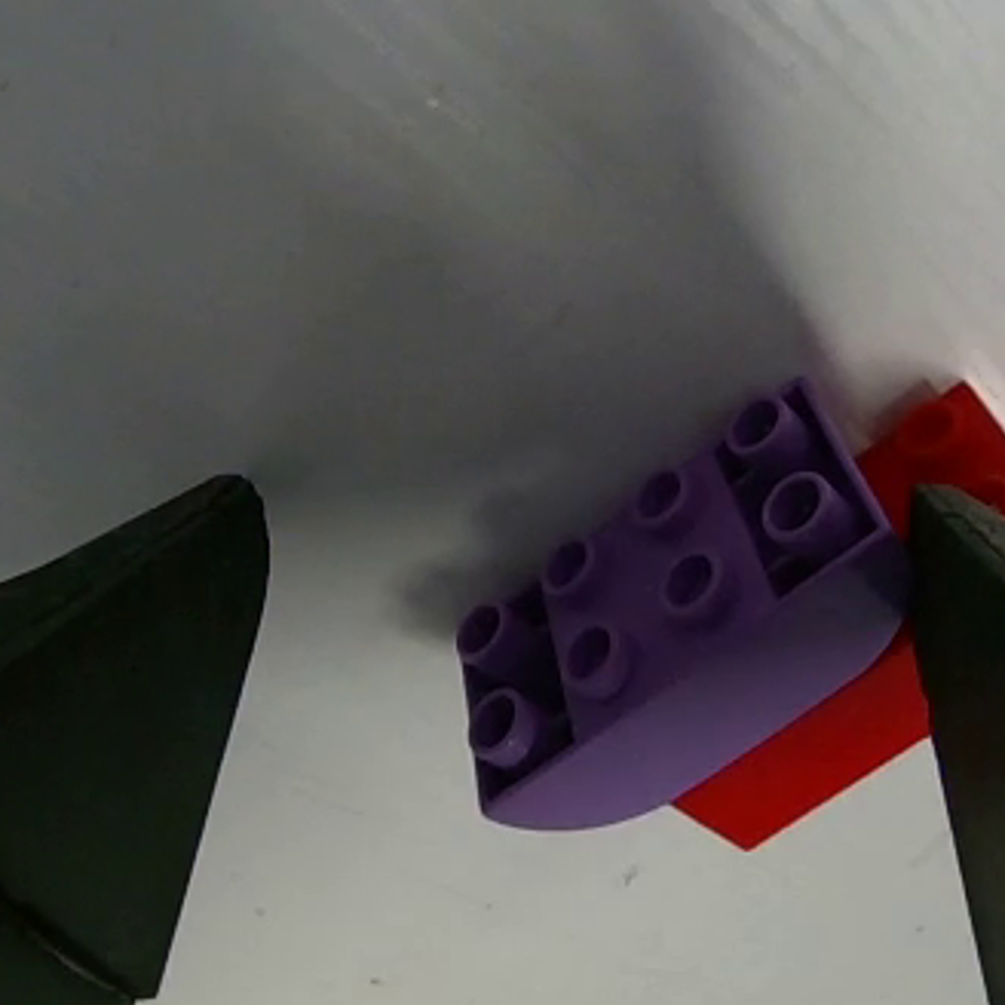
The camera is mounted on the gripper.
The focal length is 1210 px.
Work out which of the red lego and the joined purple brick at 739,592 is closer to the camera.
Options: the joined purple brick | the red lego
the joined purple brick
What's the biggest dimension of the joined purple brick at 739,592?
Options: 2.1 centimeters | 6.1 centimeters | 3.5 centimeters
6.1 centimeters
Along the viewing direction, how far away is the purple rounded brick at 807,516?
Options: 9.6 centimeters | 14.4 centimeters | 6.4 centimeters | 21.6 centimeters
14.4 centimeters
